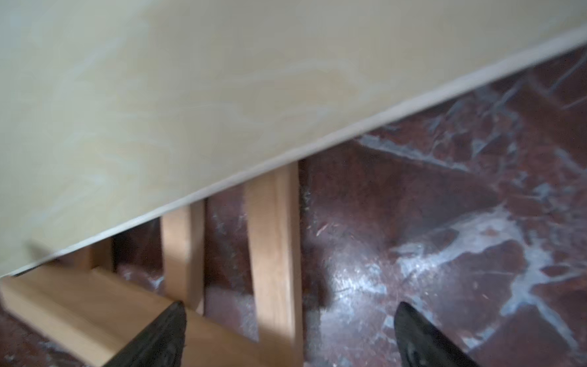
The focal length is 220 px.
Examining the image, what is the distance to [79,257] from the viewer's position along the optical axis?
0.136 meters

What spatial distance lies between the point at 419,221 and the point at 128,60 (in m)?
0.135

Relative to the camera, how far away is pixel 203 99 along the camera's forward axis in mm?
72

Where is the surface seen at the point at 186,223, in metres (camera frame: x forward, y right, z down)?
(0.118, -0.057, 0.020)

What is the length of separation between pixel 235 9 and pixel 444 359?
0.112 m

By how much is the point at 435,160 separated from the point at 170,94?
10.9 centimetres

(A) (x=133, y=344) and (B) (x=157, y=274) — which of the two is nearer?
(A) (x=133, y=344)

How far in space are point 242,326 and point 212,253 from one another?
52 millimetres

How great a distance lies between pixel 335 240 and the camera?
0.391ft

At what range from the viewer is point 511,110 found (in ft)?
0.293

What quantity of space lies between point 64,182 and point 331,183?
13.2 centimetres

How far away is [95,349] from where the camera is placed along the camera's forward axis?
0.104 meters

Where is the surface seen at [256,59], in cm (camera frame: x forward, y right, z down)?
(6.4, -1.1, -3.3)

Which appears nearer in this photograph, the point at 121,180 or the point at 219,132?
the point at 219,132

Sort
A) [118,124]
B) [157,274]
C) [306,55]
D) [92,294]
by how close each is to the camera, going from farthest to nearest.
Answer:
[157,274] → [92,294] → [118,124] → [306,55]

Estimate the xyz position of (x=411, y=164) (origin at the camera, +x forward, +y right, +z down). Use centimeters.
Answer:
(10.2, 5.3, -0.8)

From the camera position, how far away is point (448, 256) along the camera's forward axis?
0.108 metres

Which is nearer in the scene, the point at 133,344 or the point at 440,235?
the point at 133,344

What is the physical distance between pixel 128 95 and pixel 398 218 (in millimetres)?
125

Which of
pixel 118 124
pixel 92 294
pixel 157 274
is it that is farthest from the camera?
pixel 157 274

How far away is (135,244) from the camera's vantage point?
0.495 ft

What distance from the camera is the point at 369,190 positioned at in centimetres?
10.9

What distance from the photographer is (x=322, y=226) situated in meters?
0.118
